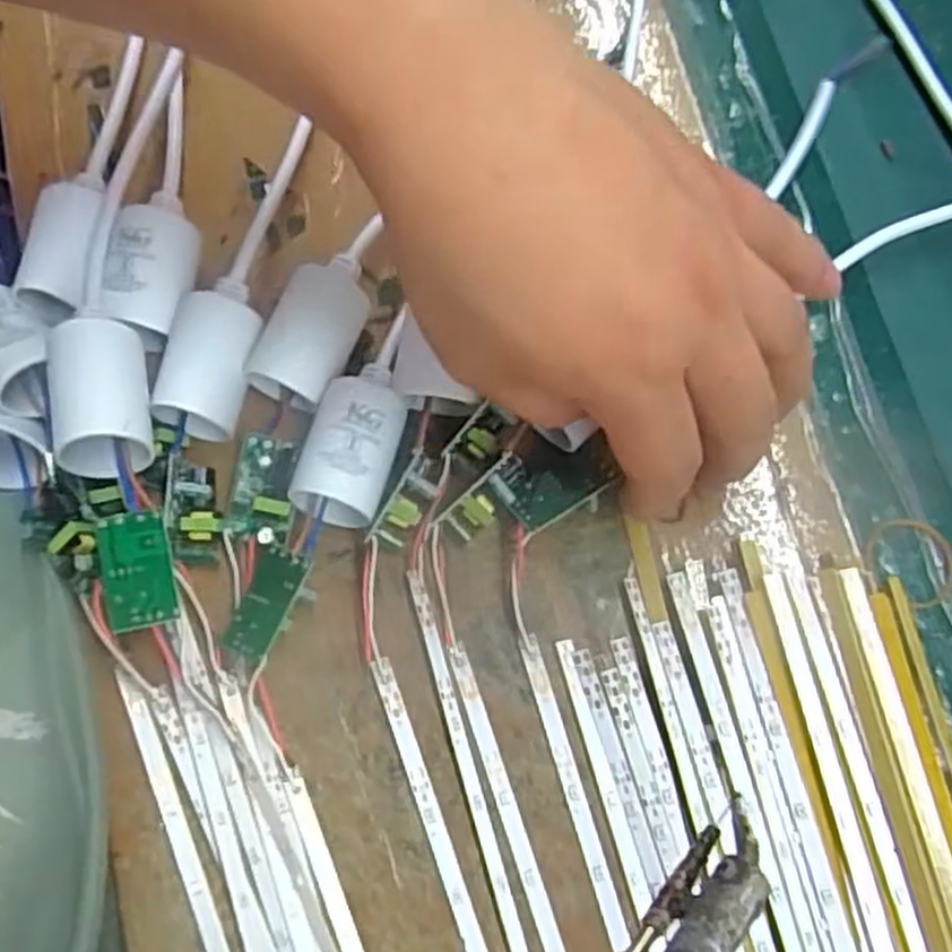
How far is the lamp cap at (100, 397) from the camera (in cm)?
26.8
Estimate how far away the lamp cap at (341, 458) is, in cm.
28.6
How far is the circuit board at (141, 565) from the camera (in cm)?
26.9
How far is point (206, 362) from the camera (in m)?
0.279
